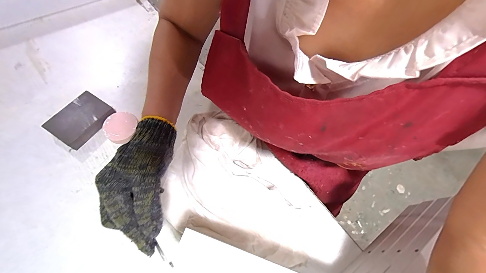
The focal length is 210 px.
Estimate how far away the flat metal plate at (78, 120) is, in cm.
40.8
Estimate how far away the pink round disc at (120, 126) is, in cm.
40.8
